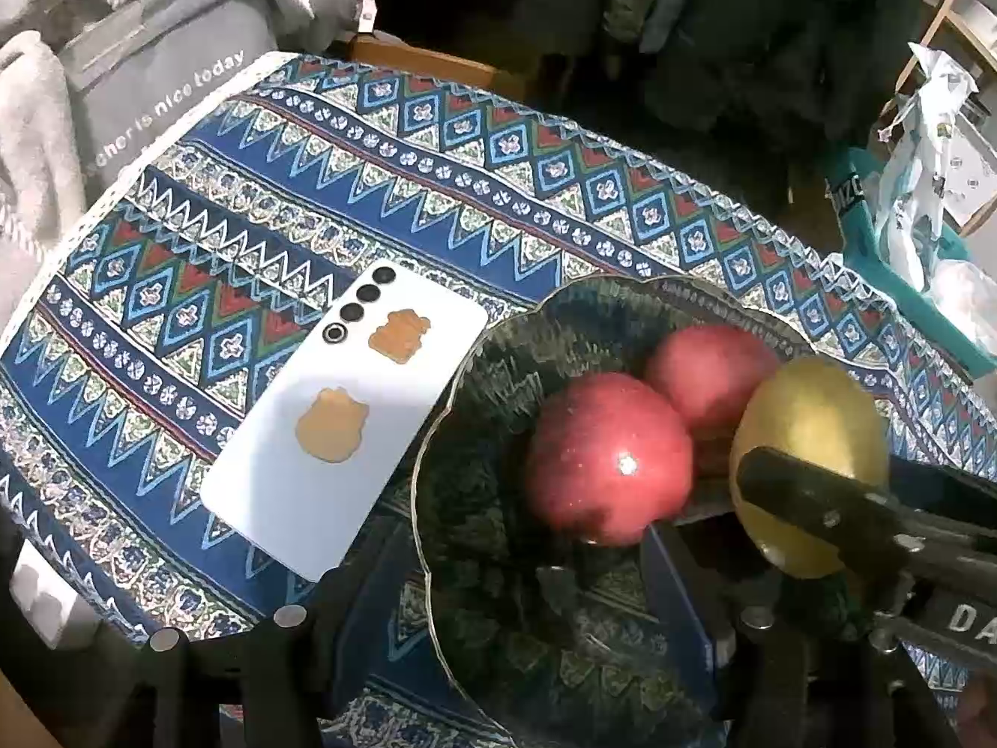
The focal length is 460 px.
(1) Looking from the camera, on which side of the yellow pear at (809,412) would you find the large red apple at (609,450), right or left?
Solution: Left
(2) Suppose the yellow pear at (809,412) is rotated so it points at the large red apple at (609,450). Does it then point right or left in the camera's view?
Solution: Left
